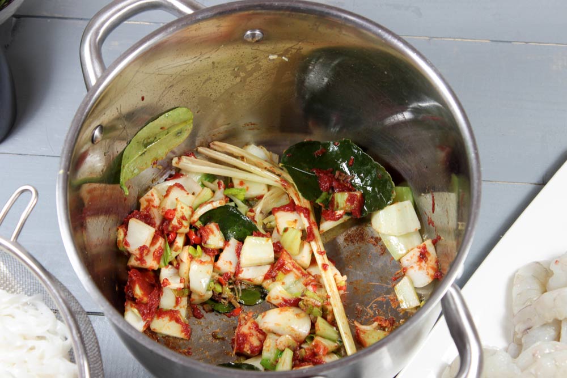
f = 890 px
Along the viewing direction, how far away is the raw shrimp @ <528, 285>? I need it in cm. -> 50.4 centimetres
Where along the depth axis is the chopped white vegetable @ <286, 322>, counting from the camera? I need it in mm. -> 485 millimetres
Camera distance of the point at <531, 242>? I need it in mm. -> 523 millimetres
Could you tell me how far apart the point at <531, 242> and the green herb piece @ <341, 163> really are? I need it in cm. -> 12.0 centimetres
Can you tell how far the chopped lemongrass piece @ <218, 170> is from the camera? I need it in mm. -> 524 millimetres
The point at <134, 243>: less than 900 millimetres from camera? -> Yes
